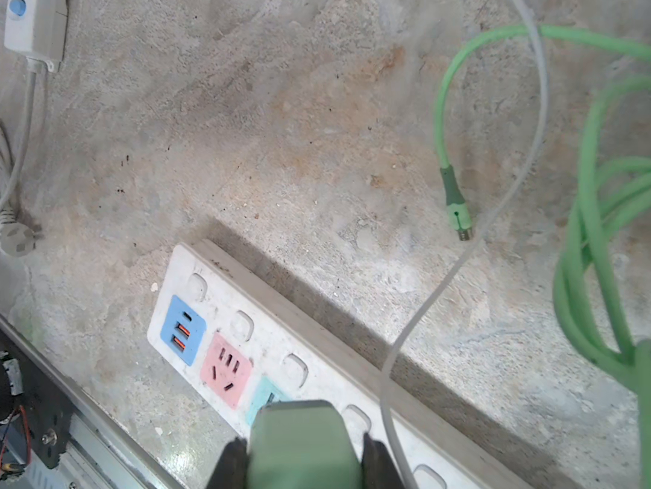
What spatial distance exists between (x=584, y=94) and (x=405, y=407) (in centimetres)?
16.2

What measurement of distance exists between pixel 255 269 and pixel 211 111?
4.39 inches

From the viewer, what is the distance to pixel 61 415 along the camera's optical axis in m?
0.38

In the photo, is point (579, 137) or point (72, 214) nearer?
point (579, 137)

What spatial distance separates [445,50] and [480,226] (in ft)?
0.29

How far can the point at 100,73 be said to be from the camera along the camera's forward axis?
345 mm

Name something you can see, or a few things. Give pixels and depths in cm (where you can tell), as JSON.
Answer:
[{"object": "mint-green plug", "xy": [301, 447]}, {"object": "white power strip", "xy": [217, 277], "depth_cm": 25.2}]

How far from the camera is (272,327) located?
23.4 centimetres

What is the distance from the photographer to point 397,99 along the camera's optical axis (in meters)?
0.22

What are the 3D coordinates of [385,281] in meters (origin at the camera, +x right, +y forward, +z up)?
(0.033, 0.234, -0.020)

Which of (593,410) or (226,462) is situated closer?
(226,462)

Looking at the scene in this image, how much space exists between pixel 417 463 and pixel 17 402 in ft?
1.40

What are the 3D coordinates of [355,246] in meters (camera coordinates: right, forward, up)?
(0.017, 0.241, -0.002)

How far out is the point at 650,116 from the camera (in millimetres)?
175

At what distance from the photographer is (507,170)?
201 millimetres

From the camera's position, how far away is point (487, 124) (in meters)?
0.20

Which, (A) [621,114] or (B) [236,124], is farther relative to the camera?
(B) [236,124]

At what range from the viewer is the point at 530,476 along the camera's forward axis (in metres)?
0.20
